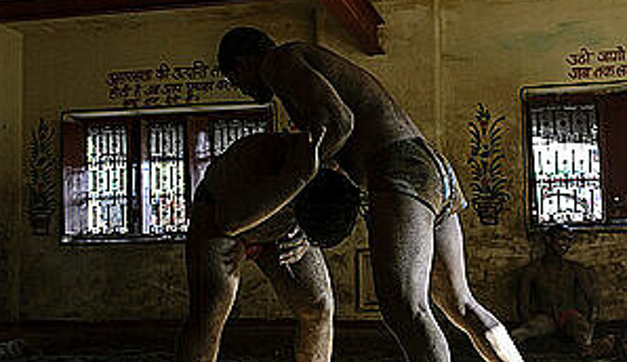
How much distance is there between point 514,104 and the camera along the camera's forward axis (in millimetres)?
7545

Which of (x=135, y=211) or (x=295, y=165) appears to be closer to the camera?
(x=295, y=165)

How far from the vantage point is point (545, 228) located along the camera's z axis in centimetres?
714

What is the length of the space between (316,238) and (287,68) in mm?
525

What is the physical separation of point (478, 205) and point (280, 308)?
7.14ft

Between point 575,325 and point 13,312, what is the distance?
572 cm

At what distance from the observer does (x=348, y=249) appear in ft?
25.0

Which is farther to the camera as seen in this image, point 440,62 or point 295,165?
point 440,62

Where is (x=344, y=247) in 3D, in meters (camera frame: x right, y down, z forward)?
(0.30, 0.66, 7.66)

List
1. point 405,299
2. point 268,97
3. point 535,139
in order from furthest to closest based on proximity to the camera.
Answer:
point 535,139 → point 268,97 → point 405,299

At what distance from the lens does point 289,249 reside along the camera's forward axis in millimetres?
2688

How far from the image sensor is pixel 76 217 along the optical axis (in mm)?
8365

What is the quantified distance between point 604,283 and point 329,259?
256cm

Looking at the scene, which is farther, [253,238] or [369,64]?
[369,64]

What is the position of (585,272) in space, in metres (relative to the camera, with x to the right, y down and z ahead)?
(2.29, 0.77, 6.56)

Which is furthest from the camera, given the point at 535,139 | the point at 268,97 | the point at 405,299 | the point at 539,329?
the point at 535,139

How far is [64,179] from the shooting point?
328 inches

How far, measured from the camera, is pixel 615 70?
7.39 meters

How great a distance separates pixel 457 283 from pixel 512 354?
29 centimetres

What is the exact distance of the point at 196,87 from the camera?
26.9 feet

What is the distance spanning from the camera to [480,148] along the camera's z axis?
7532mm

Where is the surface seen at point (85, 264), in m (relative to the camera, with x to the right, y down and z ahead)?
(-2.41, 0.88, 8.17)

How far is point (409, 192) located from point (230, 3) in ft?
18.3
